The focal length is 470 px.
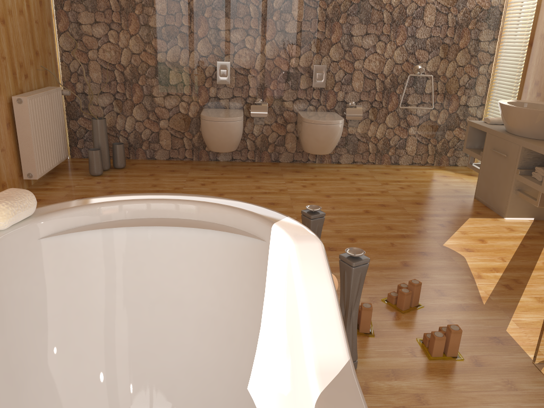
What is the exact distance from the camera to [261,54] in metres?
4.25

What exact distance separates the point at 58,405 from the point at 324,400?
870mm

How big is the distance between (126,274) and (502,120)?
308cm

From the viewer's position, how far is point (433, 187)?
4025mm

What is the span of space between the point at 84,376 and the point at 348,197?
105 inches

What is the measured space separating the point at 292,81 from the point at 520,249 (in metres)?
2.43

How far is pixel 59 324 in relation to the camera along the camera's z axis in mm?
1312

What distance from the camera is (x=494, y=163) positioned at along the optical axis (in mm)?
3514

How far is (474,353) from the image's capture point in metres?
1.89

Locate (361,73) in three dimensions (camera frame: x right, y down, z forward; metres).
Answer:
(0.83, -1.21, 4.36)

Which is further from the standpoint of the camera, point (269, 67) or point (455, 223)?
point (269, 67)

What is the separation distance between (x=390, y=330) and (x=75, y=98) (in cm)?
355

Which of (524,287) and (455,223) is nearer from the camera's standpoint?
(524,287)

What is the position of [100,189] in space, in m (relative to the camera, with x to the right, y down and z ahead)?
(-1.32, -0.11, 3.63)

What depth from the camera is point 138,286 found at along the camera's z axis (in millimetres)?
1431

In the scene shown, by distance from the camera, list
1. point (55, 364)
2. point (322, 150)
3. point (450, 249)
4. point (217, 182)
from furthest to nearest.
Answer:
point (322, 150) > point (217, 182) > point (450, 249) > point (55, 364)

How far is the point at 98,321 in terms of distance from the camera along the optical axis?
139cm

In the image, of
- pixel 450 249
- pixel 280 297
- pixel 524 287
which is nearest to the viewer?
pixel 280 297

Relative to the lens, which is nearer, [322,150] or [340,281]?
[340,281]

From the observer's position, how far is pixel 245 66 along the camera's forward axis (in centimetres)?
427

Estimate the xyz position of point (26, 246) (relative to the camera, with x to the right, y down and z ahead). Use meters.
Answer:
(-0.63, 0.11, 1.20)

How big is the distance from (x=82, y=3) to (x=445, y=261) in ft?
11.7

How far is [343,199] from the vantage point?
3638 millimetres
